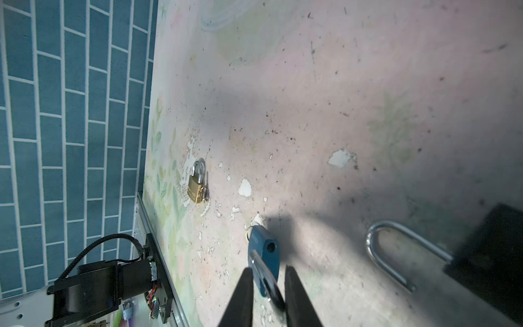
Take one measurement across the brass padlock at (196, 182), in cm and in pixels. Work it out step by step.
Real size ~ 5.8 cm
Edges: (195, 162), (198, 203)
Size in pixels = sqrt((198 - 195)**2 + (203 - 162)**2) = 41 px
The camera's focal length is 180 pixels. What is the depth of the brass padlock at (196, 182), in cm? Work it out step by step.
Depth = focal length * real size / size in pixels = 180 * 5.8 / 41 = 25.5 cm
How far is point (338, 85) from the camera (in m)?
0.117
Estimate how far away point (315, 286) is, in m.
0.127
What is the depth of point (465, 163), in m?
0.077
